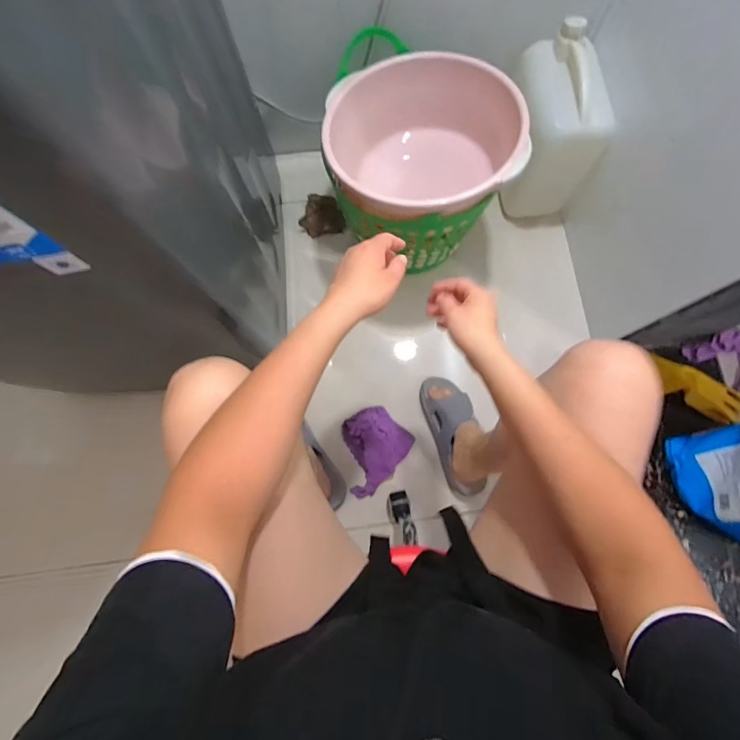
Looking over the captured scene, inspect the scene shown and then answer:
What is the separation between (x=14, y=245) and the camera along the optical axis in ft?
1.074

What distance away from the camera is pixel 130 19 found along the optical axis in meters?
0.342

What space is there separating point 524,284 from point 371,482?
0.627m

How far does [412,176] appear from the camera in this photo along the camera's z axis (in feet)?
2.711

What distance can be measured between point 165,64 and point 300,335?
0.305m

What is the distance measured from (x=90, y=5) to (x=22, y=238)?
17.8 cm

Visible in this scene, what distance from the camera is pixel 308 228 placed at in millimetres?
1013

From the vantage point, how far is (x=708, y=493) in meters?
0.822

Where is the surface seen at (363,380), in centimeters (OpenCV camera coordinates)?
(-1.3, 2.4, 93.5)

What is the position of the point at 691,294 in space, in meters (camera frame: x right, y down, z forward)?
(0.543, -0.128, 0.655)

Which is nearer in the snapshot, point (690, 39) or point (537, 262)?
point (690, 39)

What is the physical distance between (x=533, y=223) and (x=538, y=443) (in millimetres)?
821

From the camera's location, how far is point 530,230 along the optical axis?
103.0 cm

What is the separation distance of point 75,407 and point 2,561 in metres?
0.385

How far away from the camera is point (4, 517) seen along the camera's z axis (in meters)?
1.050

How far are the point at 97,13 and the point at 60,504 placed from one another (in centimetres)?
120.7

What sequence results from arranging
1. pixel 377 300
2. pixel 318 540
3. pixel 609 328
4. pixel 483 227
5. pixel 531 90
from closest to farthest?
pixel 377 300 → pixel 318 540 → pixel 531 90 → pixel 609 328 → pixel 483 227

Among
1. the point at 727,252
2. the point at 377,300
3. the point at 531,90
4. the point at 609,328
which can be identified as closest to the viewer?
the point at 377,300

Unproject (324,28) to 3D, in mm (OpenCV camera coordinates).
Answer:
(-89, -677, 786)

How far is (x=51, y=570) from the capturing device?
1.079 meters

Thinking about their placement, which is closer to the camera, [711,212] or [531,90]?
[711,212]

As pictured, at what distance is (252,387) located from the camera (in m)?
0.385
